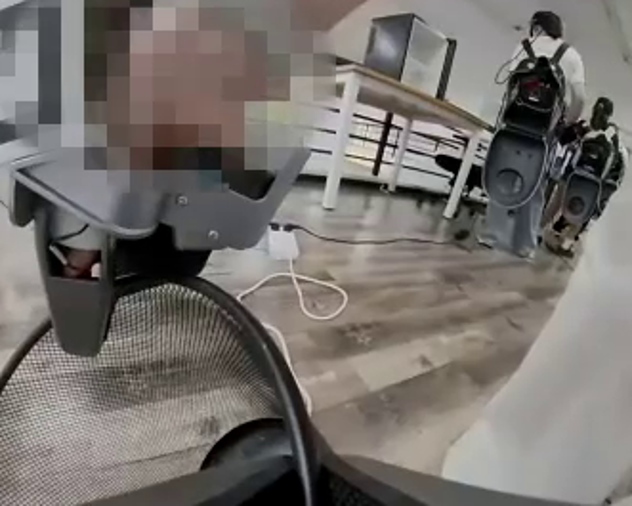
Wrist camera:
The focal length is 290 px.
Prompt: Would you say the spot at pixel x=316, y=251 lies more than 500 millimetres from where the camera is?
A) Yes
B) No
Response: A)

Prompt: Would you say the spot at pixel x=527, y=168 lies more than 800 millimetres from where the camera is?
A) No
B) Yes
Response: B)

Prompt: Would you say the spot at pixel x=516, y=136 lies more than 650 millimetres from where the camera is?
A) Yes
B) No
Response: A)

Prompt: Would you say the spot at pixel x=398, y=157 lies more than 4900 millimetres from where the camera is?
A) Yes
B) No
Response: B)

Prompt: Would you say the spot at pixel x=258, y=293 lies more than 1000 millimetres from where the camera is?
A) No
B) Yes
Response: A)

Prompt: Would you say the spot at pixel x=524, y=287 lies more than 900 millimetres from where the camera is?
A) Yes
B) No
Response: A)

